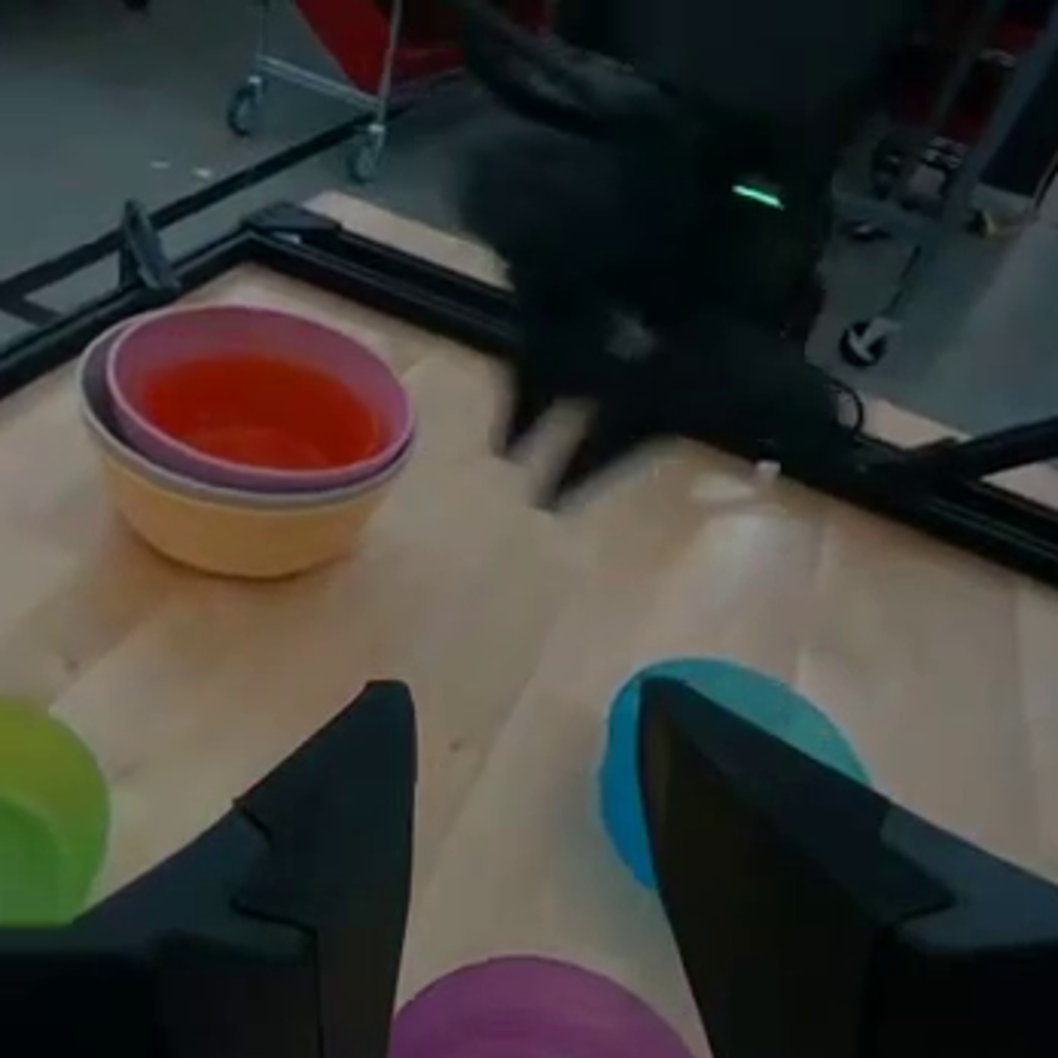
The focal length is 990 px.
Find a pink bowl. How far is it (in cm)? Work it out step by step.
Position in the image: (141, 346)
Edges: (112, 389), (410, 410)
Span in pixels = √((410 - 112)² + (410 - 389)²) = 299 px
Actual span ≈ 14.5 cm
Distance = focal length · actual span / span in pixels = 990 · 14.5 / 299 = 48.0 cm
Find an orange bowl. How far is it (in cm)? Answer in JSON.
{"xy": [245, 529], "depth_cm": 46.0}
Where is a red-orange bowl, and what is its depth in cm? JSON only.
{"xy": [251, 407], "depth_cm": 54.4}
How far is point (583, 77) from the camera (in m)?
0.279
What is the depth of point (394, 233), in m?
0.843
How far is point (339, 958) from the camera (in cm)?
6.6
